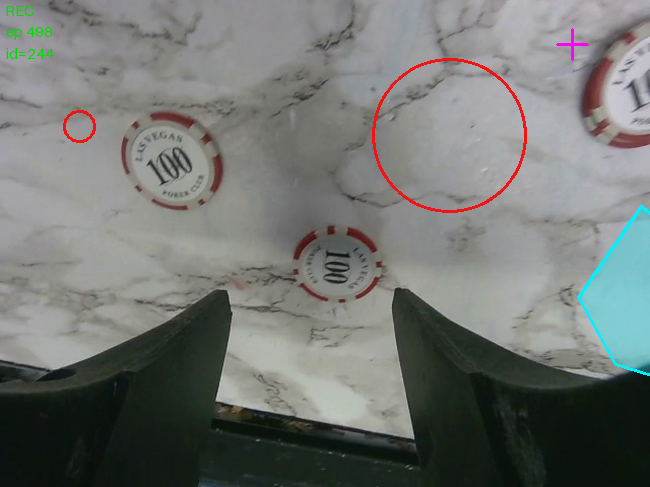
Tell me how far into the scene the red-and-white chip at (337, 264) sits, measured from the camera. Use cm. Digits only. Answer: 18.2
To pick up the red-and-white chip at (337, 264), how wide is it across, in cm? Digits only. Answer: 3.9
